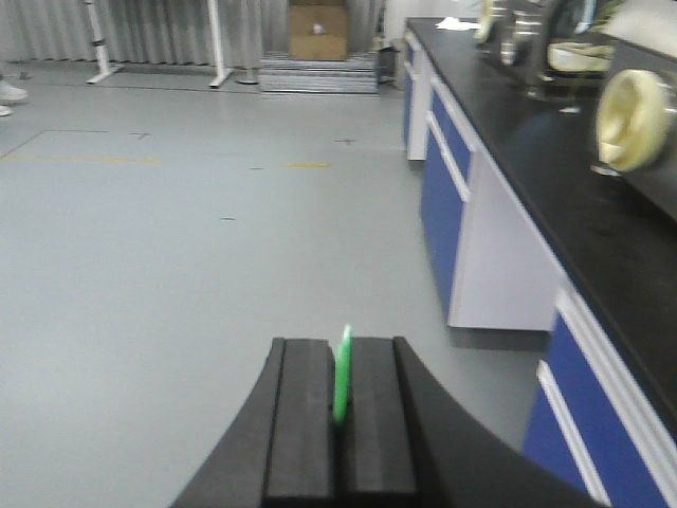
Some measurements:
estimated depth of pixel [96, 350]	5.3 feet
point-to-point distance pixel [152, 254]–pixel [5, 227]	2.4 feet
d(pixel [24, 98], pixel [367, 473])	14.9 feet
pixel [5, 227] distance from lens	7.4 feet
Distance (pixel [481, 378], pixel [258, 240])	3.6 feet
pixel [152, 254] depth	6.9 feet
